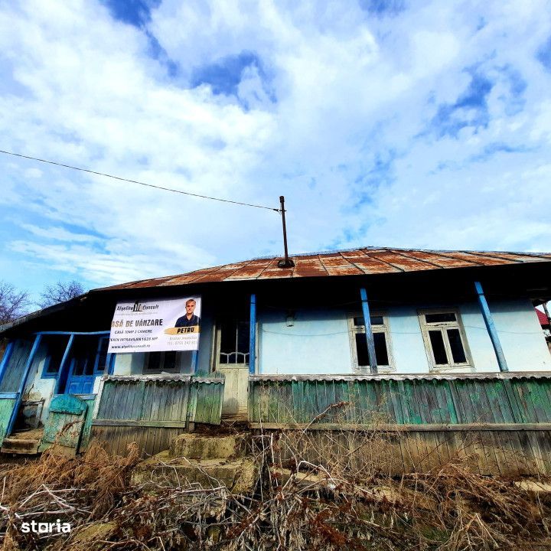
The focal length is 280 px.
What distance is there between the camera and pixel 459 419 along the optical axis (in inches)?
197

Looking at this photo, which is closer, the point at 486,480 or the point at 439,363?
the point at 486,480

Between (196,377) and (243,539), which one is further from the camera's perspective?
(196,377)

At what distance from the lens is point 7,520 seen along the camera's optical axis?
11.7 ft

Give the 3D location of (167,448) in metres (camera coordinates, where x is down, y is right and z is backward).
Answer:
(3.43, -2.13, -5.61)

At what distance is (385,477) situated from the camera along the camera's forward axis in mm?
4555

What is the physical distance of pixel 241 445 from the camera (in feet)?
15.3

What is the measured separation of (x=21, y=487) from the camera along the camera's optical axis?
4422mm

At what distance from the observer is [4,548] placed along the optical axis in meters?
3.15

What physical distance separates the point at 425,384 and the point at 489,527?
7.14ft

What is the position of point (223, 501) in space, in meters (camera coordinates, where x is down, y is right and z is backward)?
(2.76, -0.63, -3.45)

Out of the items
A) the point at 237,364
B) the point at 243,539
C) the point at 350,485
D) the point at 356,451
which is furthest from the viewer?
the point at 237,364

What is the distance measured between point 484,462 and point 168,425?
5.73 meters

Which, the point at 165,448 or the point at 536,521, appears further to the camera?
the point at 165,448

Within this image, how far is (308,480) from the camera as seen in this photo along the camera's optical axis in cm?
420

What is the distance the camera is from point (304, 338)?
7352mm

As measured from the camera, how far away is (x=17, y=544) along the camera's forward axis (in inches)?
128

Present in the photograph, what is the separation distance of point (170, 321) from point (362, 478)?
494cm

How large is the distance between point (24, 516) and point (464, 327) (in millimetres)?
8613

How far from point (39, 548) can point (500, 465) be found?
21.7 feet

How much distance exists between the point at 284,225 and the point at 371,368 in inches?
206

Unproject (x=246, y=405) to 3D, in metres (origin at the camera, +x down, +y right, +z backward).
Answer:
(3.28, -0.74, -7.11)

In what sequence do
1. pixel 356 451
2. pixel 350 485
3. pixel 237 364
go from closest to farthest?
1. pixel 350 485
2. pixel 356 451
3. pixel 237 364
